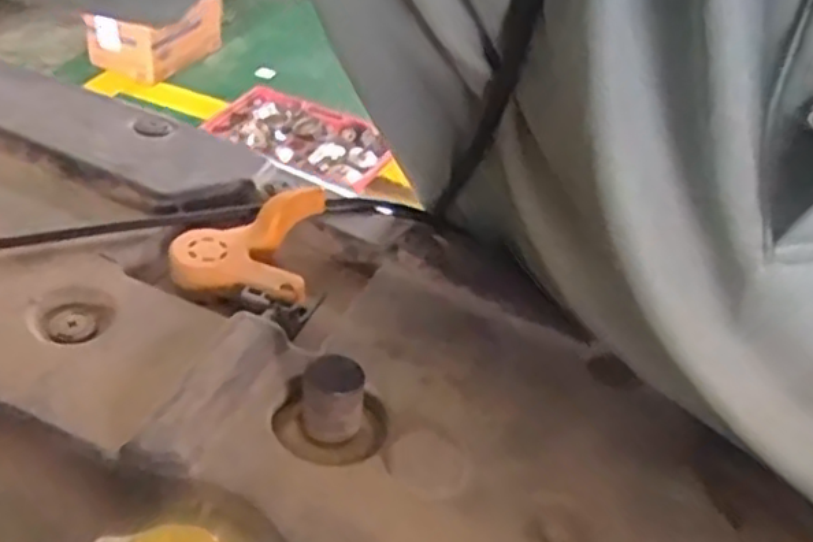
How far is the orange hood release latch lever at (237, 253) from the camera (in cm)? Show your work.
Opposite edges: (173, 281), (324, 192)
Real span ≈ 8.2 cm
Span in pixels = √((324 − 173)² + (281 − 192)²) = 175 px
Focal length ≈ 840 px
Distance from the camera = focal length × real span / span in pixels = 840 × 8.2 / 175 = 39.4 cm
